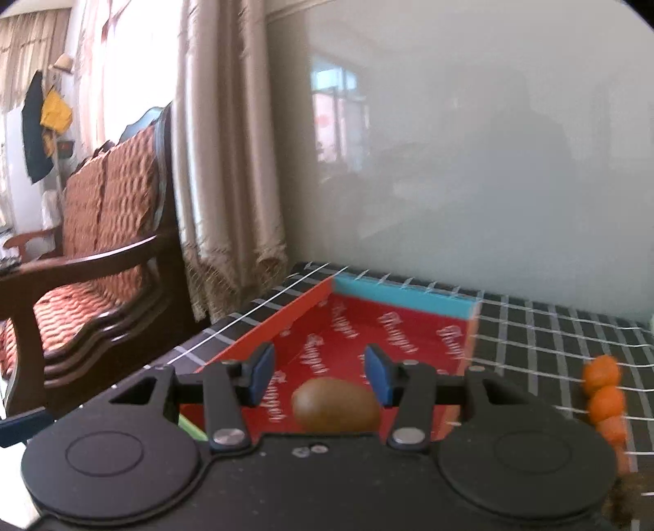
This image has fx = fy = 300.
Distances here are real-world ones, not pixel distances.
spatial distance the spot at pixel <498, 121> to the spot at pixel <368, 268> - 0.348 metres
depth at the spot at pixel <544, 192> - 0.347 metres
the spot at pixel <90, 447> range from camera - 0.042 metres
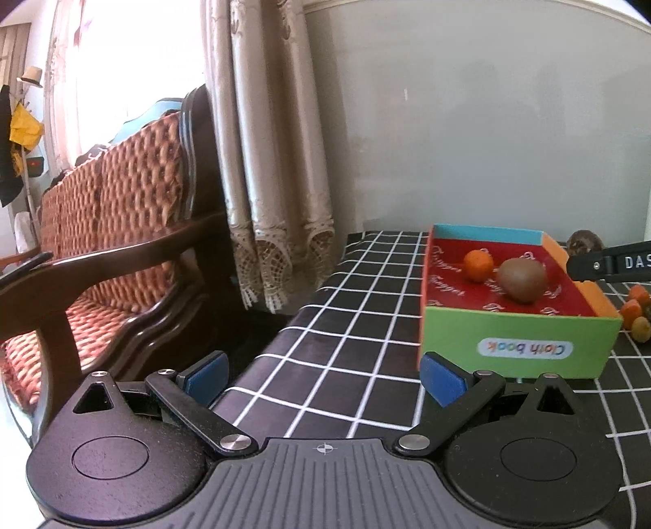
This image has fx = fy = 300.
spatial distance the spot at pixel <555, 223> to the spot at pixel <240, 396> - 0.622 metres
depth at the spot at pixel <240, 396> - 0.216 metres
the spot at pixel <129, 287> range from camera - 0.735 metres
